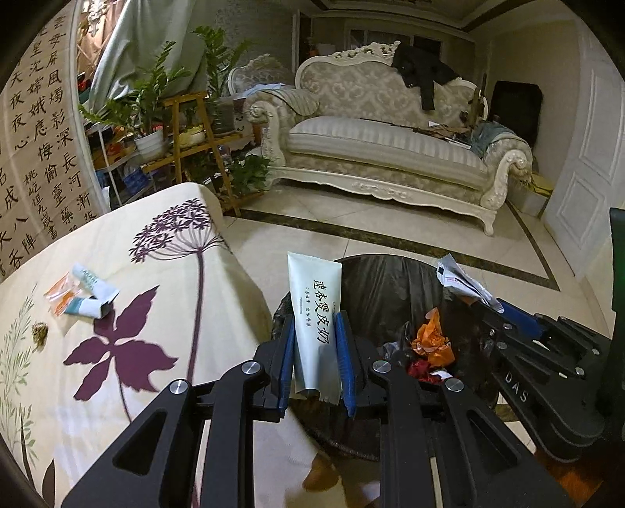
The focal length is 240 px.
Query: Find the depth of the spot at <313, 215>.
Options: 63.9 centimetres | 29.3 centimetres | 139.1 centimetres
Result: 139.1 centimetres
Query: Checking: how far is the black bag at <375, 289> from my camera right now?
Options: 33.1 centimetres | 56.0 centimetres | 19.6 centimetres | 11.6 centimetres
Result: 33.1 centimetres
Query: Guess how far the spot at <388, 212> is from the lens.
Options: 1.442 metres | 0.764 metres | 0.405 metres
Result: 1.442 metres
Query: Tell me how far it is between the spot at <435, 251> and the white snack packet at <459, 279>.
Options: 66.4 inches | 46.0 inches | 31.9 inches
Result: 46.0 inches
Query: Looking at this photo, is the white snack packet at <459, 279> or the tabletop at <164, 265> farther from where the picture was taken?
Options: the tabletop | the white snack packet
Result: the tabletop
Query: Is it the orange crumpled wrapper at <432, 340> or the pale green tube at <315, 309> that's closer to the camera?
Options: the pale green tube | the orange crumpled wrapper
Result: the pale green tube
